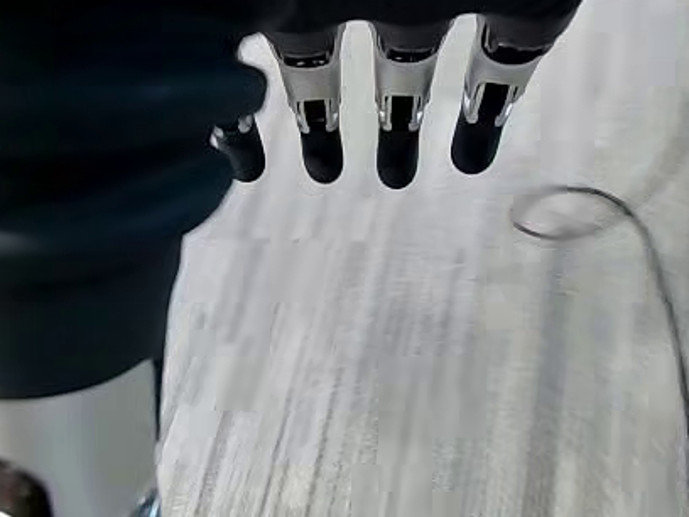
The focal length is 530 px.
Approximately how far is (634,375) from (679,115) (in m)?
0.332

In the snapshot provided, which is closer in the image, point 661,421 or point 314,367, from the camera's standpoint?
point 661,421

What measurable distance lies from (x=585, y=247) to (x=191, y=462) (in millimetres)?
584

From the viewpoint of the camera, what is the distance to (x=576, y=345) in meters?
0.600

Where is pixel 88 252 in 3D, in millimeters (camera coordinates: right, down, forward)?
(-30, -1, 62)

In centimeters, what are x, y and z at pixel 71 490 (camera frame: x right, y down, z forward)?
(-3.5, 3.0, 6.8)

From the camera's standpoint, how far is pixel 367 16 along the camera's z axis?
91 mm

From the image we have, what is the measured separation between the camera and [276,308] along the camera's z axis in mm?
765

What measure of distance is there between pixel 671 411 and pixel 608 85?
423 mm

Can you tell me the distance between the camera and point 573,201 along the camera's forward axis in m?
0.670

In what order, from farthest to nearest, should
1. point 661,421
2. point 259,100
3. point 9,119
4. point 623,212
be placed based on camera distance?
point 623,212 → point 661,421 → point 259,100 → point 9,119

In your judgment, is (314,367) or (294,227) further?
(294,227)

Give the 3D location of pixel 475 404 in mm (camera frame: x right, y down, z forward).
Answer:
(154, 171, 610)

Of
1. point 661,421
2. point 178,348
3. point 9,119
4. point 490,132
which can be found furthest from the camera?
point 178,348

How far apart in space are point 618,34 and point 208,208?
2.706 feet

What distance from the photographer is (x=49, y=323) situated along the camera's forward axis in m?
0.063

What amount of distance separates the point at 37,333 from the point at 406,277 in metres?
0.657

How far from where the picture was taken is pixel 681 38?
0.707 m

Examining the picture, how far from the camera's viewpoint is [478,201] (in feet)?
2.347

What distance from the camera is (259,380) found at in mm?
727

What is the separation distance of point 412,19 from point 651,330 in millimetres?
598

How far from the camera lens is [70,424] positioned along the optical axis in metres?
0.067

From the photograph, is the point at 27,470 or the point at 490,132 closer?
the point at 27,470
